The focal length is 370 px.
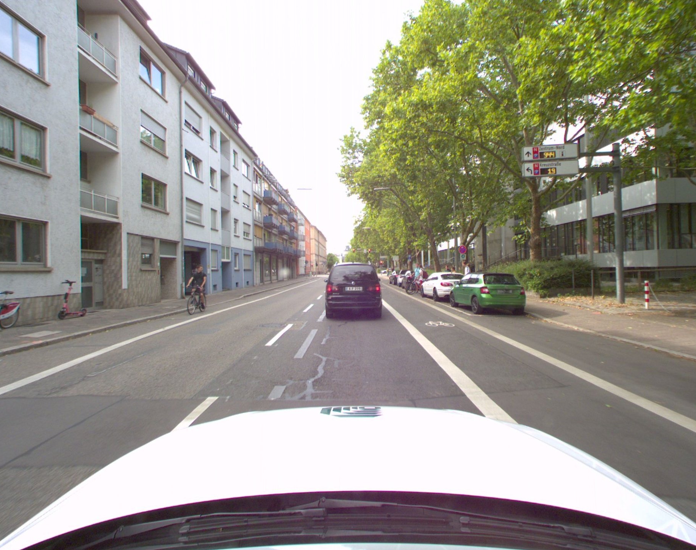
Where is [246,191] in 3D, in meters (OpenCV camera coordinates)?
(-9.20, -7.42, 33.15)

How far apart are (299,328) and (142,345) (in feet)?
11.6

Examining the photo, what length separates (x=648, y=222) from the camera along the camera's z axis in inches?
1035

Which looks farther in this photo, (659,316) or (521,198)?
(521,198)

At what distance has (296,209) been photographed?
6398 cm

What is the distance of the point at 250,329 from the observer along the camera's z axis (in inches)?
379

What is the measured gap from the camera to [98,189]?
1491 cm

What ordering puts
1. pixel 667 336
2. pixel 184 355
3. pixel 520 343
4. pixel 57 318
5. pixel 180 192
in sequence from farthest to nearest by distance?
pixel 180 192, pixel 57 318, pixel 667 336, pixel 520 343, pixel 184 355

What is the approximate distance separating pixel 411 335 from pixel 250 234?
2869 cm

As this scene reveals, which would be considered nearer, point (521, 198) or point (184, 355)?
point (184, 355)

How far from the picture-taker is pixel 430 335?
8.33 metres

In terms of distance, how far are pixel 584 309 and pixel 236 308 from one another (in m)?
13.2

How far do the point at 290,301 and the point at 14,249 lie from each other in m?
10.6

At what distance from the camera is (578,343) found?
7711 mm

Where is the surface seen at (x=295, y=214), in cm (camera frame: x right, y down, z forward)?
(-923, -1044, 6358)

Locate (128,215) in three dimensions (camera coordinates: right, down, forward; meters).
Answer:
(-9.26, -2.46, 15.40)

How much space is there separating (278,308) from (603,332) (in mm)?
10558

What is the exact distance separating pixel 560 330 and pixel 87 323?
13.2 meters

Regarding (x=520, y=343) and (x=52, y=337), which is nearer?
(x=520, y=343)

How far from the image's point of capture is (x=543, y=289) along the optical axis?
52.1 ft

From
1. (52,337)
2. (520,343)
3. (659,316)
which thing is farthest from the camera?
(659,316)

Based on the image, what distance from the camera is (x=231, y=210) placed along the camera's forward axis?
28984 mm

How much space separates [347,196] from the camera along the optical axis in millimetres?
40341
